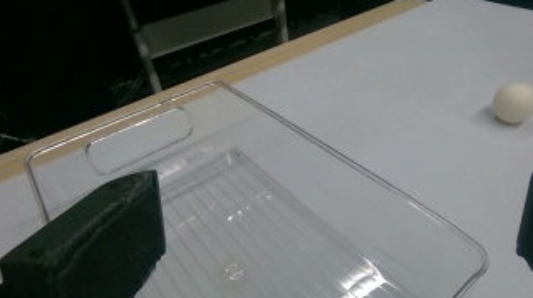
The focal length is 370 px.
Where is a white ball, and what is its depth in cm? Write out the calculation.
Location: (517, 96)
Opposite edges: (515, 84), (515, 123)
Apparent size = 123 - 84 = 39 px
Real size ≈ 3.8 cm
Depth = focal length × real size / apparent size = 370 × 3.8 / 39 = 36.1 cm
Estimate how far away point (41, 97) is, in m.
1.270
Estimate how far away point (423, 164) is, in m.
0.340
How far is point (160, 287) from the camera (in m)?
0.260
